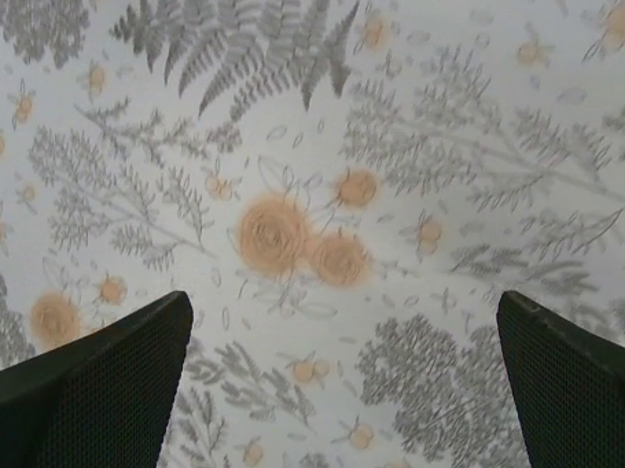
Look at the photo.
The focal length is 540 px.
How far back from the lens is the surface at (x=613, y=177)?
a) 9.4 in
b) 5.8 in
a
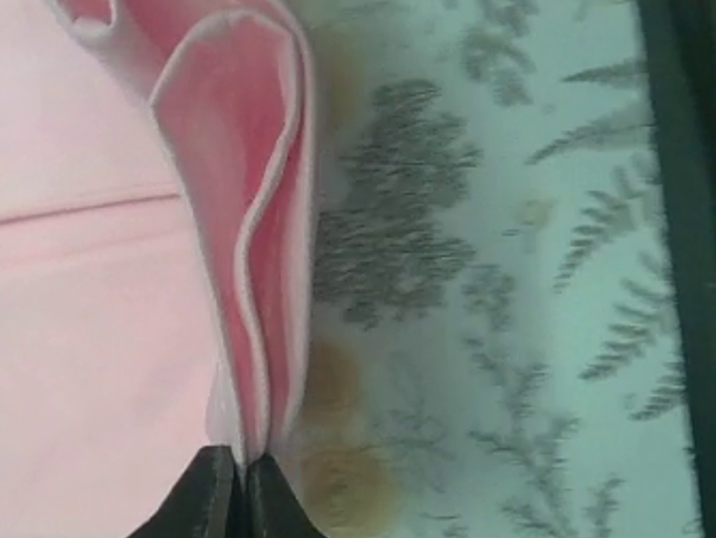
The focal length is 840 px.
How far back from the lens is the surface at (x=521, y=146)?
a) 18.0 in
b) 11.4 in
b
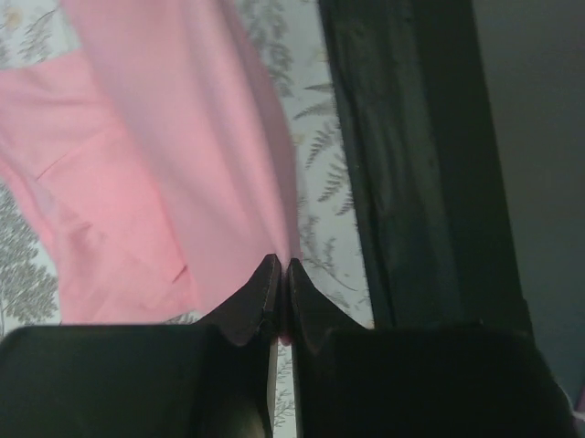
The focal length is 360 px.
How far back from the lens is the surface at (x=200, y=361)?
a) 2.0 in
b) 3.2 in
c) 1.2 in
c
